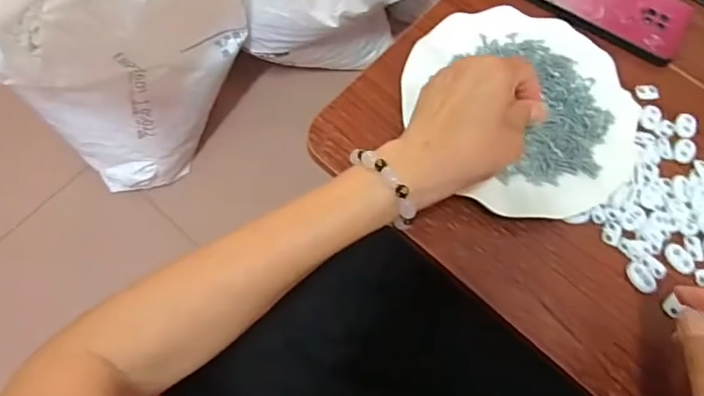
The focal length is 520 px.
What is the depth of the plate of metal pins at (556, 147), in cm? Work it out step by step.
Edge pixels: (400, 109), (639, 109)
Actual size: about 19.5 cm
Size in the image = 639 - 400 = 239 px
Distance from the camera = focal length * actual size / size in the image = 520 * 19.5 / 239 = 42.4 cm
